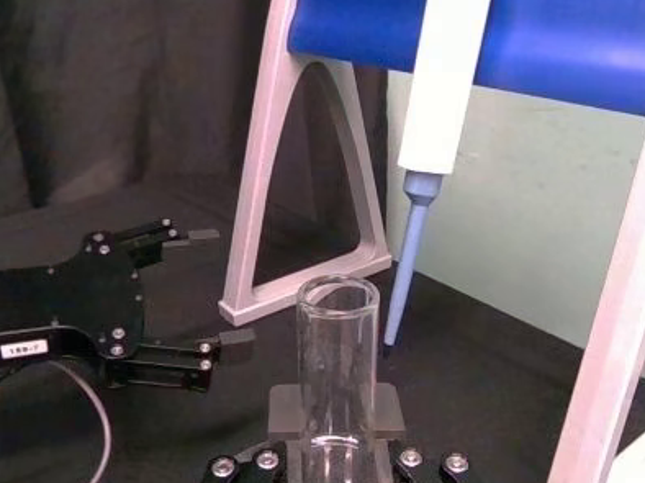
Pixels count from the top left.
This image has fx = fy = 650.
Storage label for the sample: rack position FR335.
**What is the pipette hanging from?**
A stand with a blue crossbar

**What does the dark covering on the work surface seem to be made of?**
Black fabric

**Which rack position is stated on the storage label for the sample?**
FR335

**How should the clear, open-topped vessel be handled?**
Grip it gently and keep it upright, as it may break if squeezed or dropped.

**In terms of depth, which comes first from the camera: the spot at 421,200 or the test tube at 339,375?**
test tube at 339,375

